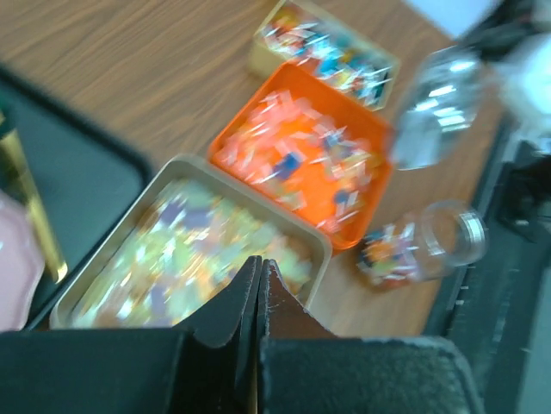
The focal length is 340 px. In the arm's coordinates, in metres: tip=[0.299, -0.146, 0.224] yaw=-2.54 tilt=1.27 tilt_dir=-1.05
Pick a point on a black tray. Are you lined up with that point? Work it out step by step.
Black tray: pixel (89, 176)
Spot straight below the gripper: (213, 317)
Gap right in the picture ≈ -0.139 m
Gap up in the picture ≈ 0.133 m
Picture right, in the arm's axes = (cos(yaw), sin(yaw)) = (cos(-2.54), sin(-2.54)) = (-0.824, -0.566)
Picture up, in the arm's axes = (-sin(yaw), cos(yaw)) = (0.566, -0.824)
Move = gap right * picture right + gap up * picture up = -0.139 * (-0.824, -0.566) + 0.133 * (0.566, -0.824) = (0.190, -0.031) m
Target = tip + move = (0.299, -0.146) + (0.190, -0.031) = (0.489, -0.177) m
Length of the move = sqrt(0.190^2 + (-0.031)^2) = 0.193 m
Lined up (within 0.02 m)? 0.193 >= 0.02, so no
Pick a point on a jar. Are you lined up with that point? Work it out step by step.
Jar: pixel (419, 247)
Spot straight below the gripper: (213, 317)
Gap right in the picture ≈ 0.185 m
Gap up in the picture ≈ 0.061 m
Picture right, in the arm's axes = (cos(yaw), sin(yaw)) = (cos(-2.54), sin(-2.54)) = (-0.824, -0.566)
Picture up, in the arm's axes = (-sin(yaw), cos(yaw)) = (0.566, -0.824)
Move = gap right * picture right + gap up * picture up = 0.185 * (-0.824, -0.566) + 0.061 * (0.566, -0.824) = (-0.118, -0.155) m
Target = tip + move = (0.299, -0.146) + (-0.118, -0.155) = (0.181, -0.301) m
Length of the move = sqrt((-0.118)^2 + (-0.155)^2) = 0.195 m
Lined up (within 0.02 m)? 0.195 >= 0.02, so no
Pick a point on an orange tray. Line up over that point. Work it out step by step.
Orange tray: pixel (364, 125)
Spot straight below the gripper: (213, 317)
Gap right in the picture ≈ 0.175 m
Gap up in the picture ≈ 0.245 m
Picture right, in the arm's axes = (cos(yaw), sin(yaw)) = (cos(-2.54), sin(-2.54)) = (-0.824, -0.566)
Picture up, in the arm's axes = (-sin(yaw), cos(yaw)) = (0.566, -0.824)
Move = gap right * picture right + gap up * picture up = 0.175 * (-0.824, -0.566) + 0.245 * (0.566, -0.824) = (-0.006, -0.301) m
Target = tip + move = (0.299, -0.146) + (-0.006, -0.301) = (0.293, -0.447) m
Length of the move = sqrt((-0.006)^2 + (-0.301)^2) = 0.301 m
Lined up to begin with (within 0.02 m)? 0.301 >= 0.02, so no
